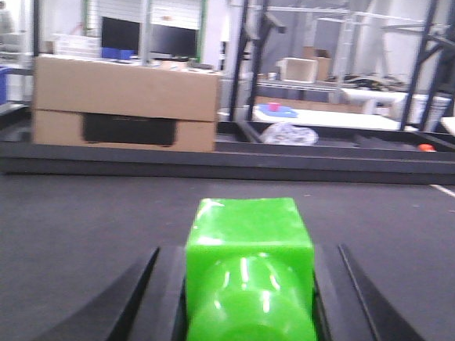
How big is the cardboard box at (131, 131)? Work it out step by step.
Physical size: about 42.7 cm
Edge pixels: (33, 126), (214, 137)
Apparent size = sqrt((214 - 33)^2 + (137 - 126)^2) = 181 px
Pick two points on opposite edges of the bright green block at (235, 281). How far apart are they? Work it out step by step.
Physical size: about 3.1 cm
Edge pixels: (186, 281), (312, 281)
Apparent size = 312 - 186 = 126 px
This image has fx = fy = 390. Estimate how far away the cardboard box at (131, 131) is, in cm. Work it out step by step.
Distance = focal length * physical size / apparent size = 390 * 42.7 / 181 = 92.0 cm
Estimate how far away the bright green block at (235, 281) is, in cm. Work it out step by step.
Distance = focal length * physical size / apparent size = 390 * 3.1 / 126 = 9.6 cm
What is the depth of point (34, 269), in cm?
60.7
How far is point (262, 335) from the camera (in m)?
0.08
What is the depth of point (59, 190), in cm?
88.7
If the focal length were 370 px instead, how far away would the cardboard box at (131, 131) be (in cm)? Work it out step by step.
Distance = focal length * physical size / apparent size = 370 * 42.7 / 181 = 87.3 cm
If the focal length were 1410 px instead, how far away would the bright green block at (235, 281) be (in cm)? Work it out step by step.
Distance = focal length * physical size / apparent size = 1410 * 3.1 / 126 = 34.7 cm
